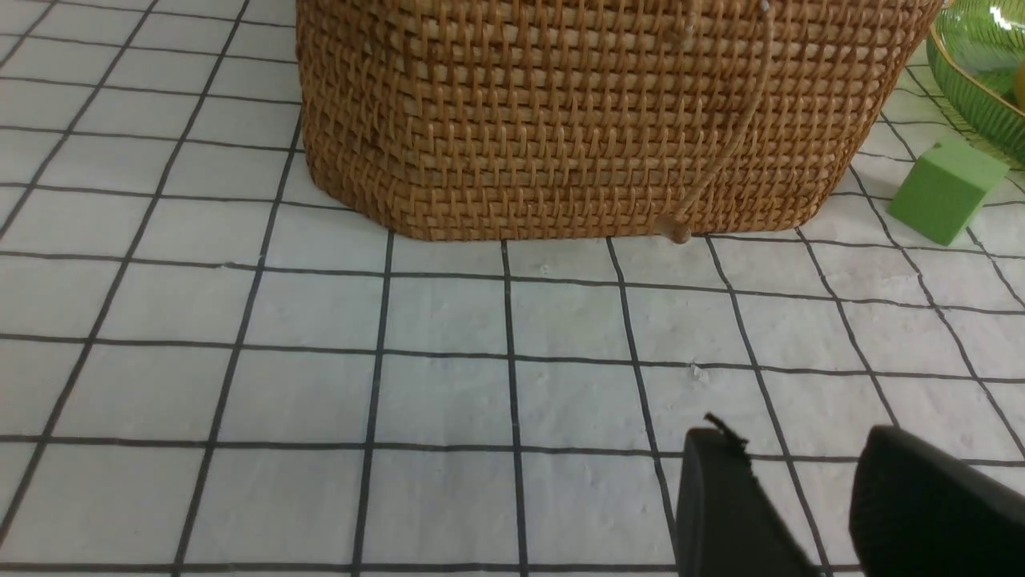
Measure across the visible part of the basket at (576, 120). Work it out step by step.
True size ≈ 23.8 cm
Edge pixels: (301, 121), (874, 121)
Size in pixels = 874 - 301 = 573 px
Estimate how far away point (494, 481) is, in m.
0.227
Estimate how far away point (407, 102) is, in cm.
25.4
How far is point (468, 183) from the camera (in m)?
0.281
